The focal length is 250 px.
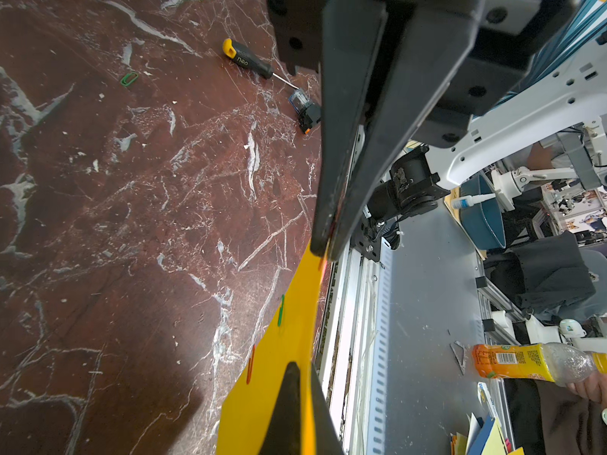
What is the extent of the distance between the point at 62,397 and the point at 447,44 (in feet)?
0.970

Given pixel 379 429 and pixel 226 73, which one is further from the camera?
pixel 226 73

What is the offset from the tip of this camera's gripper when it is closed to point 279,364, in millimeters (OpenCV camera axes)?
(-10, 11, 26)

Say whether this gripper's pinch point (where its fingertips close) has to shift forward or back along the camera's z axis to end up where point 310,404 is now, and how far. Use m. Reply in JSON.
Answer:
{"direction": "back", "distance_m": 0.023}

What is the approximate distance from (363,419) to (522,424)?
58.9 centimetres

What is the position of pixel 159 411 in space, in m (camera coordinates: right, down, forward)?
(-0.122, 0.146, 0.214)

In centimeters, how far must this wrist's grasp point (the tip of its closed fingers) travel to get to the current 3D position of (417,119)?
9.3

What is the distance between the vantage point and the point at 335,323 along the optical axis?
14.57 inches

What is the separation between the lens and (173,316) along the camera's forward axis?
0.243m

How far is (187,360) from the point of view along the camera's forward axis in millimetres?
239

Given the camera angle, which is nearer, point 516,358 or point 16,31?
point 16,31

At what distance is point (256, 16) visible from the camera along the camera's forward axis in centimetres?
48.7

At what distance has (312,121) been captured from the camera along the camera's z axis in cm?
45.7

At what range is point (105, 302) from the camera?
213 millimetres

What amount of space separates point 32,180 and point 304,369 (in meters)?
0.269

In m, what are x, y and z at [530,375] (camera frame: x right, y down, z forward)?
(0.444, 0.271, 0.508)

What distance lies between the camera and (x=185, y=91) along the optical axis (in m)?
0.331

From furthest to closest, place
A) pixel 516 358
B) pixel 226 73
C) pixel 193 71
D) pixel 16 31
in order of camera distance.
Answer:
1. pixel 516 358
2. pixel 226 73
3. pixel 193 71
4. pixel 16 31

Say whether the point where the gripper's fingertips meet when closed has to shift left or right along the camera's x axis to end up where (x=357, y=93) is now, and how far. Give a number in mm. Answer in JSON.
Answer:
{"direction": "right", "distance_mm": 20}

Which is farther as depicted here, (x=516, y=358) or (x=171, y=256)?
(x=516, y=358)

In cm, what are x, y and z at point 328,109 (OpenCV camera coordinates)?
(0.9, -3.9, 9.0)

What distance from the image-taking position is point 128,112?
0.903 feet

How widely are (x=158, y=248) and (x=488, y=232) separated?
86.9 cm

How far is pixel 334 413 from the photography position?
32.2 centimetres

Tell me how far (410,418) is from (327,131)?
1.523ft

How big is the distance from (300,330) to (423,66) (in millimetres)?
100

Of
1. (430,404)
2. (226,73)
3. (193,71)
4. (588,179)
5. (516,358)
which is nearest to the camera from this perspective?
(193,71)
